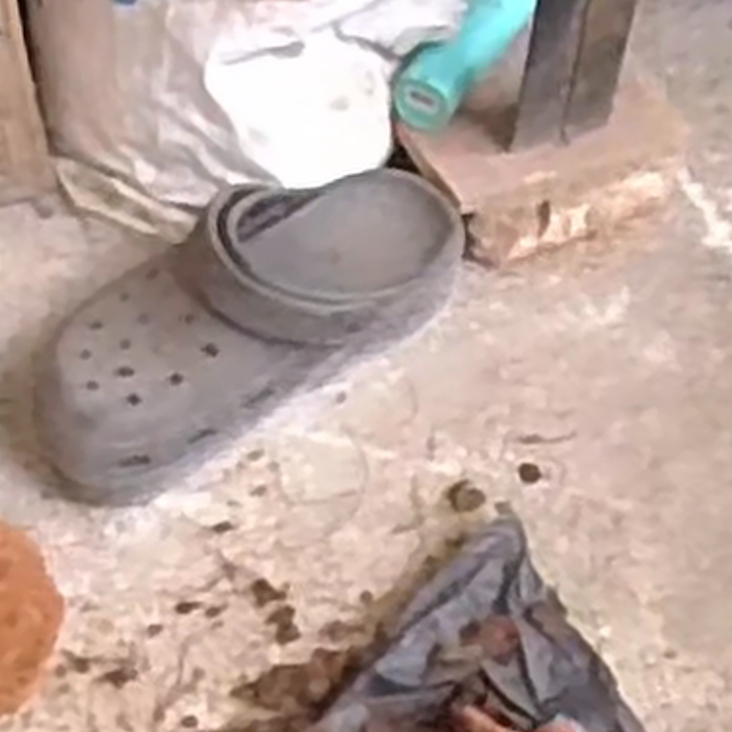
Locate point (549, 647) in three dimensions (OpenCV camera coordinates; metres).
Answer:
(0.081, 0.124, 0.688)

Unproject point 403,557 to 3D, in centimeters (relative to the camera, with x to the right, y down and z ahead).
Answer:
(1.7, 8.8, 71.1)

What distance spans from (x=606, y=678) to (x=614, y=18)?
318 mm

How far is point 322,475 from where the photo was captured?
29.04 inches

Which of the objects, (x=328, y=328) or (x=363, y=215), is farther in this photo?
(x=363, y=215)

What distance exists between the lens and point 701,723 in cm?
67.4

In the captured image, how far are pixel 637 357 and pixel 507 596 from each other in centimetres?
16.4

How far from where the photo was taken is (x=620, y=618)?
2.302 ft

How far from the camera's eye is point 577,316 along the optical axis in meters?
0.81

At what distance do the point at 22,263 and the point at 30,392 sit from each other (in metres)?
0.08

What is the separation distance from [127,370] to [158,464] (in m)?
0.05

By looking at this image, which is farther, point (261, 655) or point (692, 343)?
point (692, 343)

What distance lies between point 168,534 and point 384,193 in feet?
0.72

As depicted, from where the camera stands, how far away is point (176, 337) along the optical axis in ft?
2.31

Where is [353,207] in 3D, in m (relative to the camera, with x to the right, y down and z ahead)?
(-0.007, -0.084, 0.797)

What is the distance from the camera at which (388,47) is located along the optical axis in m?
0.78

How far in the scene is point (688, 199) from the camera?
0.85m

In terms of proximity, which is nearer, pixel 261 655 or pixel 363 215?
pixel 261 655

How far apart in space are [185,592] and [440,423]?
0.514ft

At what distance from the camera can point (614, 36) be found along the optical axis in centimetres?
75.8

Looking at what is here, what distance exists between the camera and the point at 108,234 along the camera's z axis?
0.82 m
